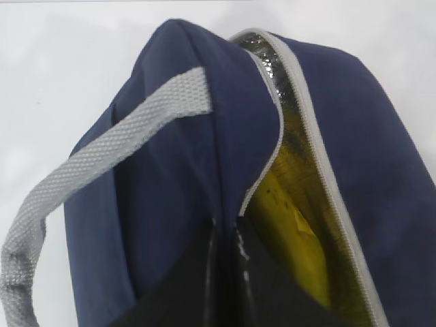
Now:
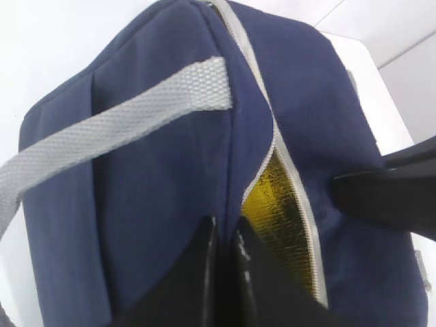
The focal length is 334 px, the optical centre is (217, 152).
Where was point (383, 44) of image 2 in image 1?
out of view
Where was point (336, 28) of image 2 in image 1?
out of view
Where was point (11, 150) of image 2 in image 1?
hidden
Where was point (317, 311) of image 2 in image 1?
on the gripper
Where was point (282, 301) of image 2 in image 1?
on the gripper
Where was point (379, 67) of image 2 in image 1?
out of view
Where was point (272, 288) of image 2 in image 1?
on the gripper
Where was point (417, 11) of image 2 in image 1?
out of view
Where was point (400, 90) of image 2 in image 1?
out of view
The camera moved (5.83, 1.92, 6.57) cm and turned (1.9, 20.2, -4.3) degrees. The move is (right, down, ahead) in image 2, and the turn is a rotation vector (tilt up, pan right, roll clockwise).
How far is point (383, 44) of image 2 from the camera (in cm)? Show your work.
Match in image 1: out of view, so can't triangulate
Estimated depth ≈ 84.2 cm
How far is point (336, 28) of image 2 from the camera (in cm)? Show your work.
Match in image 1: out of view, so can't triangulate
Estimated depth ≈ 71.2 cm
